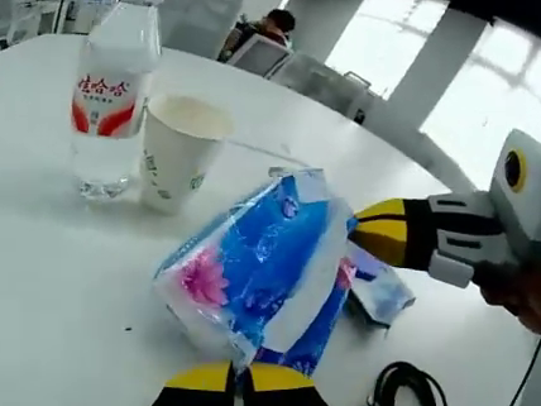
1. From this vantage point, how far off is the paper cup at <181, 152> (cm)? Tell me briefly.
The paper cup at <181, 152> sits 18.4 centimeters from the camera.
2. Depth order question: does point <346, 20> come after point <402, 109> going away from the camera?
Yes.
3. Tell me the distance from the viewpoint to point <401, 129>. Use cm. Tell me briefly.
In this image, the depth of point <401, 129> is roughly 257.6 centimeters.
